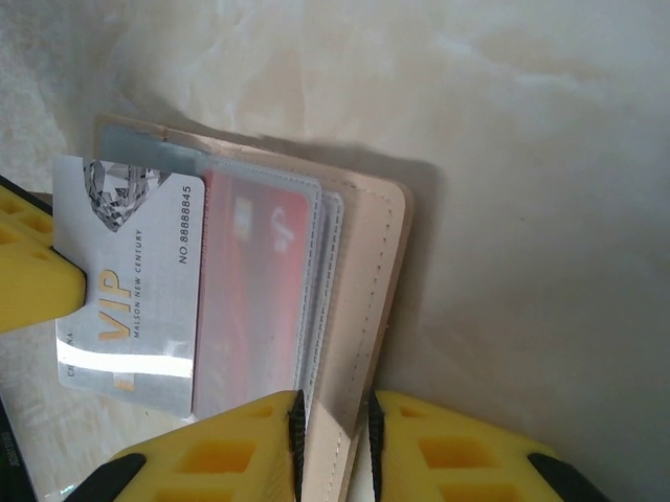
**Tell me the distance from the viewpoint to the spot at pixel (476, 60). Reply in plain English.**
From where the picture was taken, the spot at pixel (476, 60) is about 7.6 centimetres away.

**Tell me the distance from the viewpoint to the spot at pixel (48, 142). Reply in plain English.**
From where the picture was taken, the spot at pixel (48, 142) is about 25.2 centimetres away.

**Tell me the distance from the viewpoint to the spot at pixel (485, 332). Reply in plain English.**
From where the picture was taken, the spot at pixel (485, 332) is about 7.9 centimetres away.

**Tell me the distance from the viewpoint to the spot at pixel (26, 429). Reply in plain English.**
From where the picture was taken, the spot at pixel (26, 429) is about 34.6 centimetres away.

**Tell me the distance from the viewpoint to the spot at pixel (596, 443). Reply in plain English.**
From where the picture was taken, the spot at pixel (596, 443) is about 6.7 centimetres away.

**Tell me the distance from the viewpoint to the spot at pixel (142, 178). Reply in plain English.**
From where the picture was taken, the spot at pixel (142, 178) is about 12.7 centimetres away.

